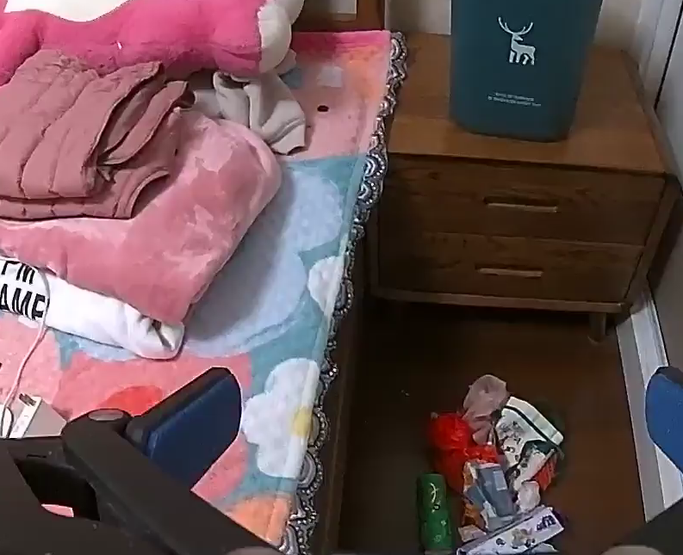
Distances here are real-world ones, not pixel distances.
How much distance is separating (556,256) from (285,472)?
2.150 feet

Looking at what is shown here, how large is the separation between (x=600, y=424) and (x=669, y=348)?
0.653 feet

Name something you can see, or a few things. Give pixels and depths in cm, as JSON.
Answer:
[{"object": "wooden nightstand", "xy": [521, 198], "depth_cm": 96.6}, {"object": "bin", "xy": [527, 30], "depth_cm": 77.2}, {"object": "dark floor", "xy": [383, 422], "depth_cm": 117.1}, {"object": "small green can", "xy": [437, 512], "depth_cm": 96.8}, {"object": "bed", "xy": [297, 267], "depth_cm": 77.2}]

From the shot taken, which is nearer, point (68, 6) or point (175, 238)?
point (175, 238)

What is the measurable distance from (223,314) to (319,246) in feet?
0.517

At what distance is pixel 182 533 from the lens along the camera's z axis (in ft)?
0.230

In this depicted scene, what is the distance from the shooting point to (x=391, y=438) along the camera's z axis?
3.763ft

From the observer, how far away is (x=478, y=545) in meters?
0.944

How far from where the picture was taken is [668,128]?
1.070 metres

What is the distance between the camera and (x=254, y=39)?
0.789 meters

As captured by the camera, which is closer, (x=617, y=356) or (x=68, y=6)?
(x=68, y=6)

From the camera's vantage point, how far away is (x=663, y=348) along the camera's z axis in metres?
1.090

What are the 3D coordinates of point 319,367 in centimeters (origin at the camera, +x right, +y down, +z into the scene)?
(-2.5, 9.8, 69.8)

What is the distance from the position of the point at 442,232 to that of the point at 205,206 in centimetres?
47.4

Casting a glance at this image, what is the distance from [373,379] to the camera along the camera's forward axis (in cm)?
123.2

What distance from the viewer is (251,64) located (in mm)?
815

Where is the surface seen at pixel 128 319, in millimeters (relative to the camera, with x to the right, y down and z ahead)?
(-230, 47, 665)

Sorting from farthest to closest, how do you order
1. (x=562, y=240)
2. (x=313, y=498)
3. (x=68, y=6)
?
(x=562, y=240)
(x=68, y=6)
(x=313, y=498)
